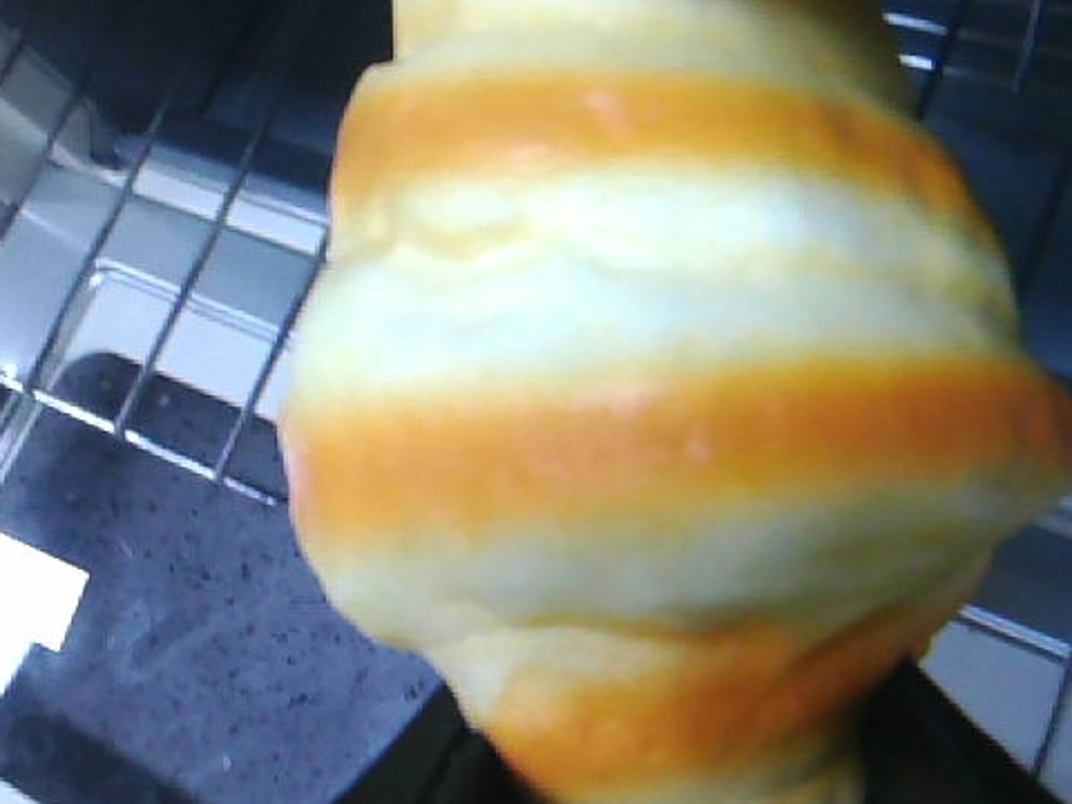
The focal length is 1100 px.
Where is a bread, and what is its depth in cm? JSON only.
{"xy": [673, 416], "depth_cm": 7.4}
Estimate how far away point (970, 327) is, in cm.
8.5
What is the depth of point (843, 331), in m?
0.079
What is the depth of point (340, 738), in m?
0.246
